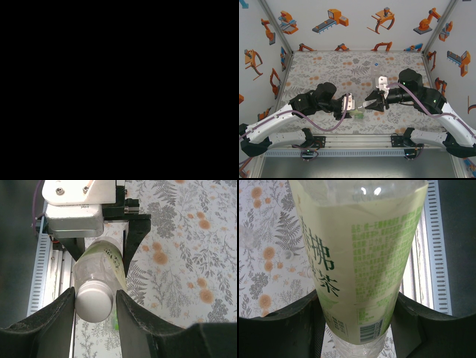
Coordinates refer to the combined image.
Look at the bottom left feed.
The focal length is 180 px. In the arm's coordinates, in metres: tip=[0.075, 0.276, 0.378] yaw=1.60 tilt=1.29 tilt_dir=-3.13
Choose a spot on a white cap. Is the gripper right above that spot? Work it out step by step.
White cap: pixel (94, 302)
Spot straight below the gripper: (95, 292)
Gap right in the picture ≈ -0.001 m
Gap up in the picture ≈ -0.010 m
Picture right, in the arm's axes = (cos(yaw), sin(yaw)) = (cos(1.60), sin(1.60)) = (-0.029, 1.000)
Picture up, in the arm's axes = (-sin(yaw), cos(yaw)) = (-1.000, -0.029)
Move = gap right · picture right + gap up · picture up = -0.001 · (-0.029, 1.000) + (-0.010) · (-1.000, -0.029) = (0.010, -0.001) m
New position = tip + move = (0.075, 0.276) + (0.010, -0.001) = (0.085, 0.275) m
Distance to move = √(0.010² + (-0.001)²) = 0.010 m
Lined up (within 0.02 m)? 0.010 < 0.02, so yes
